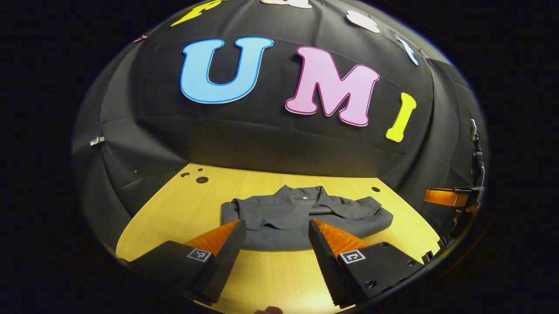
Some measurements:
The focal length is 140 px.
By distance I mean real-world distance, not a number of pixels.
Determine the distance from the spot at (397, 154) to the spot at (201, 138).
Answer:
about 98.7 cm
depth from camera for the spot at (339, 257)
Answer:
about 6.6 cm
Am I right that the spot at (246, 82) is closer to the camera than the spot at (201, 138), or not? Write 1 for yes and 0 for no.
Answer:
1
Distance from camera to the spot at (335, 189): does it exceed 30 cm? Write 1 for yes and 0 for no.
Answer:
1
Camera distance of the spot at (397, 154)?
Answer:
about 57.8 cm
